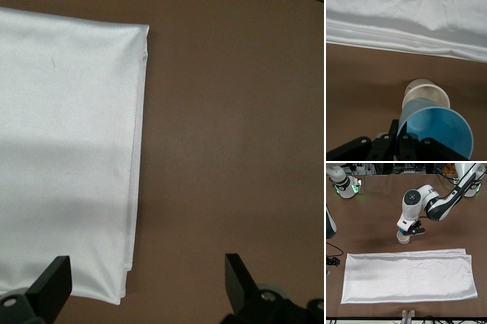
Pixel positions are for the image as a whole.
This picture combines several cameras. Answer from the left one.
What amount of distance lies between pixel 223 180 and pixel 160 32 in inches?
8.32

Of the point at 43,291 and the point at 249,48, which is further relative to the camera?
the point at 249,48

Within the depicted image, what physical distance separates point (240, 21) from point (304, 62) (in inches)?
4.27

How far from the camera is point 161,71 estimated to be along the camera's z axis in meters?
0.341

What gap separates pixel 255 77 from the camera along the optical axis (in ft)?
1.164

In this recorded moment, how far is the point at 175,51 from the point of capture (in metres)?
0.342

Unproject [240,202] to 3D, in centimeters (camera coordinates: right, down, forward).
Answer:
(10.9, 5.7, 36.0)

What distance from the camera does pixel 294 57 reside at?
35.9 cm

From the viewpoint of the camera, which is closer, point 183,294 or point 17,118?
point 17,118

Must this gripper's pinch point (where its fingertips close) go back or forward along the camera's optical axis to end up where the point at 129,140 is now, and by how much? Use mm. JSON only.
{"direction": "forward", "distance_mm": 173}

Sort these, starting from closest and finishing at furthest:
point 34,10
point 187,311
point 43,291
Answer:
point 43,291 → point 34,10 → point 187,311

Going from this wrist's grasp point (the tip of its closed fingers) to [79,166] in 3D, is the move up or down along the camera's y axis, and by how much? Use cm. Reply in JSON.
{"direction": "up", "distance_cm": 5.5}

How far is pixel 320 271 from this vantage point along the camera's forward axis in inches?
14.82

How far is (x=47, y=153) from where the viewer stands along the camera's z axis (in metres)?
0.328

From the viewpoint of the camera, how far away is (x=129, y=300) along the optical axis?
0.349 meters

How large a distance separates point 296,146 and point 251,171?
0.076 m

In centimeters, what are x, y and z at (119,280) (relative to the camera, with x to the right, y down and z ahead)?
(-5.4, 15.2, 33.5)

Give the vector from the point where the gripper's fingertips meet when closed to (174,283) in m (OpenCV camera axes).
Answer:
(0.025, 0.105, 0.191)

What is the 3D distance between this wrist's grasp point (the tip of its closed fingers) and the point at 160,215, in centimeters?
18.6

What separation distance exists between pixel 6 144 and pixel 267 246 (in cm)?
37.2

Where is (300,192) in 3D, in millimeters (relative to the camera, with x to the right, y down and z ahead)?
(198, 44, 368)

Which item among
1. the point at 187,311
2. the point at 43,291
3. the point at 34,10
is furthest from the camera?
the point at 187,311

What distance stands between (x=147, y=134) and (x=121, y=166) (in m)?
0.054

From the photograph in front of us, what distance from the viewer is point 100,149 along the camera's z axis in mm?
334

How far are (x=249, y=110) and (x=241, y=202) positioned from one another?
127 millimetres

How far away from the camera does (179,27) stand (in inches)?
13.45

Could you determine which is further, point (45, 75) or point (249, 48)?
point (249, 48)
